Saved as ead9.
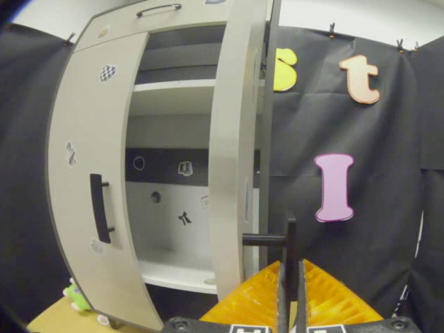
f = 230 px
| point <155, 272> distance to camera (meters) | 0.530 |
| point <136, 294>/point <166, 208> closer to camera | point <136, 294> |
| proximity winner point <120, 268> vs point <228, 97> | point <228, 97> |
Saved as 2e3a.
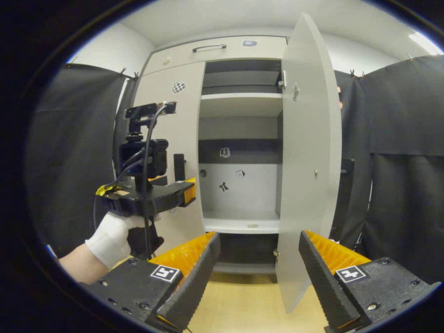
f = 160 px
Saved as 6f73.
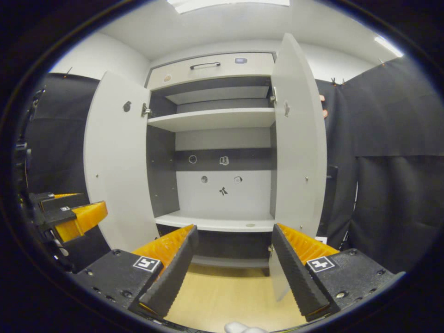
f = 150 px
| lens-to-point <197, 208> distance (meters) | 0.829 |
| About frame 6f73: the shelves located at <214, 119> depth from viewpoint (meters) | 0.521 |
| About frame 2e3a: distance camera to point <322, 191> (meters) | 0.158 |
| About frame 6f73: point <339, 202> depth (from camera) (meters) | 0.841 |
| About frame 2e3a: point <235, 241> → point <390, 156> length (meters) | 1.060 |
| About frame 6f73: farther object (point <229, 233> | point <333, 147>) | point <333, 147> |
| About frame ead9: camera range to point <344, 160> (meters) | 0.814 |
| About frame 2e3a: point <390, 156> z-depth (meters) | 0.526 |
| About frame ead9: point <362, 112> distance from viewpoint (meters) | 0.806 |
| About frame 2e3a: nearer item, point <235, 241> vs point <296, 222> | point <296, 222> |
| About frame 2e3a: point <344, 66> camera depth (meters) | 0.731 |
